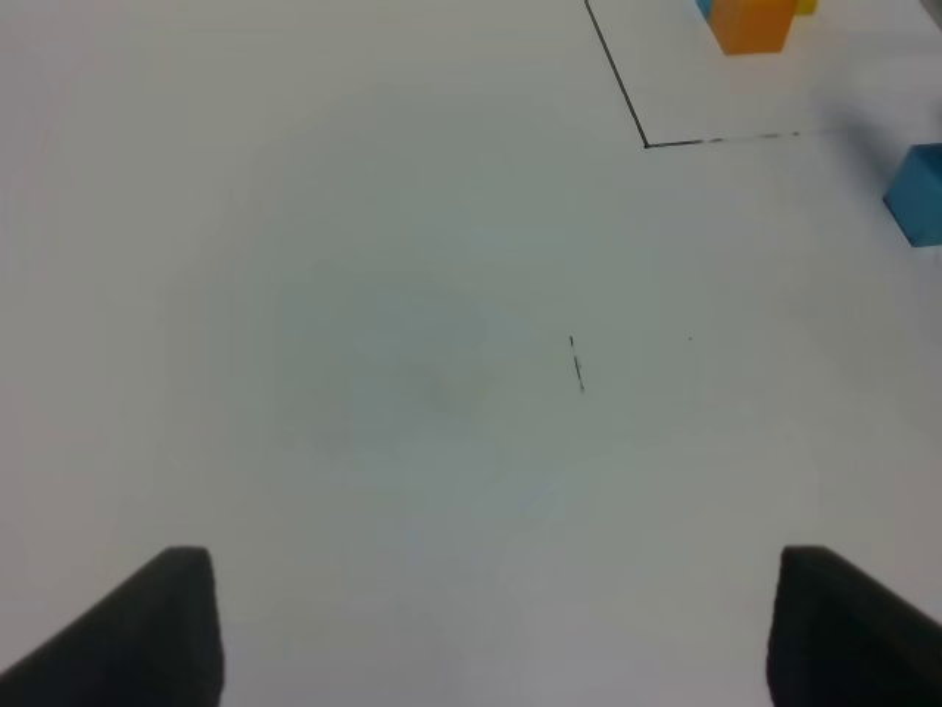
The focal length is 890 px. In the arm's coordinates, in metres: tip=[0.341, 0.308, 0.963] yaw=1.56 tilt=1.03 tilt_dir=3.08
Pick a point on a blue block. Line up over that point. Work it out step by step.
Blue block: pixel (914, 198)
Where the gripper would land: below the image
Gap right in the image ≈ 0.252 m
Gap up in the image ≈ 0.305 m
Image right, in the arm's axes = (cos(yaw), sin(yaw)) = (cos(1.56), sin(1.56)) = (0.011, 1.000)
Image up, in the arm's axes = (-sin(yaw), cos(yaw)) = (-1.000, 0.011)
Move = gap right · image right + gap up · image up = 0.252 · (0.011, 1.000) + 0.305 · (-1.000, 0.011) = (-0.302, 0.255) m
Goal = tip + move = (0.341, 0.308) + (-0.302, 0.255) = (0.039, 0.563) m
Distance to move = √((-0.302)² + 0.255²) = 0.395 m
Lined up already (within 0.02 m)? 0.395 ≥ 0.02, so no
